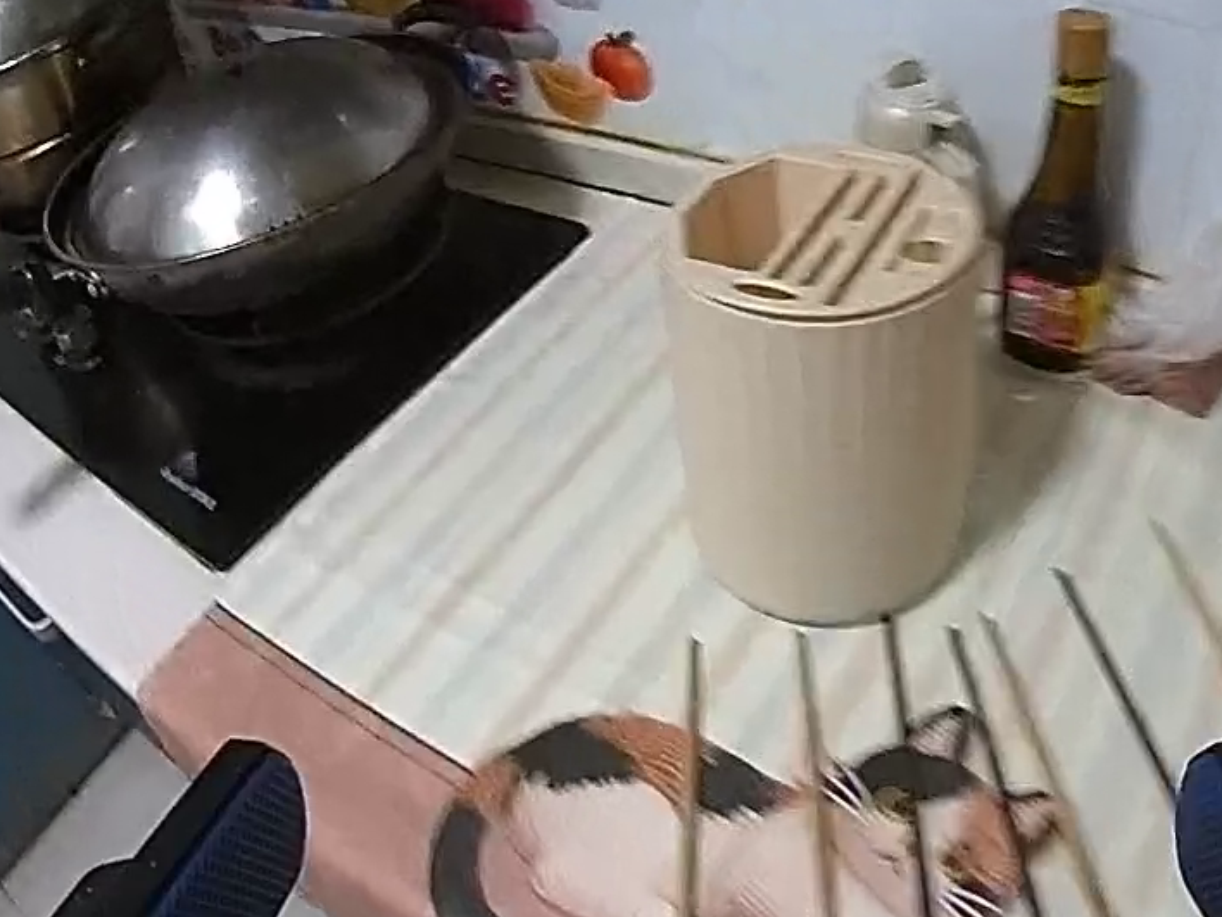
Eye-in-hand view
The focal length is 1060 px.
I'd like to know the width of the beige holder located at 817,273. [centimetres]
14.5 centimetres
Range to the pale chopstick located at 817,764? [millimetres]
512 millimetres
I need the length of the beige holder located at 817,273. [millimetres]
245 millimetres
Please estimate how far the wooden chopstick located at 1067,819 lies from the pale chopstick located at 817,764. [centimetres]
12.8 centimetres
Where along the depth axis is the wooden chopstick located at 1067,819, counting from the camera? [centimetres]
47.6 centimetres
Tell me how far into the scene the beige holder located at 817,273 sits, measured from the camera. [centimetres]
45.6 centimetres
